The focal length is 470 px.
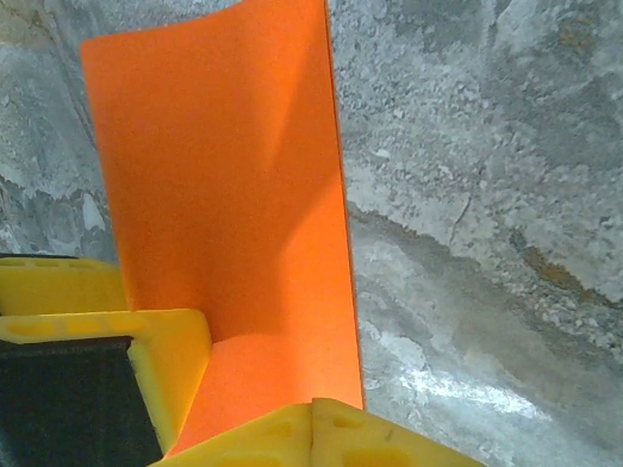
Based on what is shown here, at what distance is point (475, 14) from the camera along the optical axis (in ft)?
0.283

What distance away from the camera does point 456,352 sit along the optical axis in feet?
0.336

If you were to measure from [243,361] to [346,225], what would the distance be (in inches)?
2.59

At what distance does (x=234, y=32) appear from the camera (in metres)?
0.129

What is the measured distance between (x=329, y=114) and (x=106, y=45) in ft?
0.348

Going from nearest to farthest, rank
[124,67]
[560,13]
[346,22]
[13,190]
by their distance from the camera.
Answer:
[560,13], [346,22], [124,67], [13,190]

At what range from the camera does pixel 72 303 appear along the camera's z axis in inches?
6.94

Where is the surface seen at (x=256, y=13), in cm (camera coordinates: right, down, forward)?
(-1.4, -5.7, 12.2)

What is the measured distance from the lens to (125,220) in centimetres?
17.4

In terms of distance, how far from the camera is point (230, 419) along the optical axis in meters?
0.167

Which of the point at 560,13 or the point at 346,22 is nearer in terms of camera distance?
the point at 560,13

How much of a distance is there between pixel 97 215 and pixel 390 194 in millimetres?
156

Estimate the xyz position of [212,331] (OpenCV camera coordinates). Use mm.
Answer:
(-34, 34, 158)

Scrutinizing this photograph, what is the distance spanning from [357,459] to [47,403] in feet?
0.250

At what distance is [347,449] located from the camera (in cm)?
7.0

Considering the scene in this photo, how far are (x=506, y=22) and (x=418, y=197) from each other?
0.036 meters

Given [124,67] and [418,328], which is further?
[124,67]

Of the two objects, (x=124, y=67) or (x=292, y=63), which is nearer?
(x=292, y=63)

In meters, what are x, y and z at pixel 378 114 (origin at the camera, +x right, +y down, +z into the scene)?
(0.015, -0.026, 0.104)

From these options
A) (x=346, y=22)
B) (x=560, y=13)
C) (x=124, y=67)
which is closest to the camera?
(x=560, y=13)

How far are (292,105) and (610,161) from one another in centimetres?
7.2

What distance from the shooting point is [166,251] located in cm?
16.3

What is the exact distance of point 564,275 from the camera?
0.085 meters
